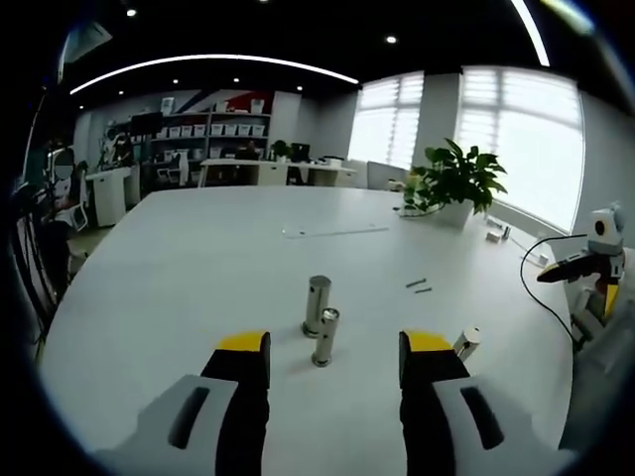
Query: Note to self: check how much farther the point at x=391, y=263 is from the camera than the point at x=198, y=286. I need it in m. Digits only.
Result: 0.15
Query: Is distance camera to the shorter pin at x=324, y=337 smaller than 0.09 metres? Yes or no?
Result: No
Query: I need to know which is nearer the camera, the point at x=308, y=159 or the point at x=445, y=237.
Result: point at x=445, y=237
